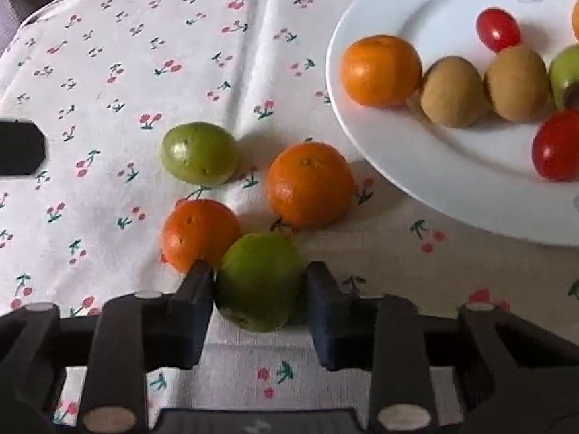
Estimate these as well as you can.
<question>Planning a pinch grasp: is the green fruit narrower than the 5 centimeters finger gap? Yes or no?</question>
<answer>yes</answer>
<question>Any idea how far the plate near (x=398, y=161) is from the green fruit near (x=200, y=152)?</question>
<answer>Roughly 8.0 centimeters in a straight line.</answer>
